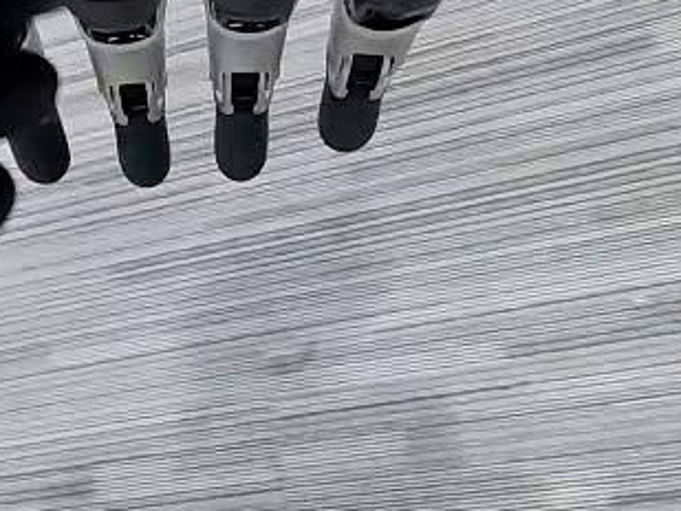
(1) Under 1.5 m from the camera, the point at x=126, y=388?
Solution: yes
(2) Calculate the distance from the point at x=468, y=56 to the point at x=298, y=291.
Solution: around 0.268 m
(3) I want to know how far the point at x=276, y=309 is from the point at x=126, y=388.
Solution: around 0.159 m
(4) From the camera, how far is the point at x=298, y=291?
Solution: around 0.639 m
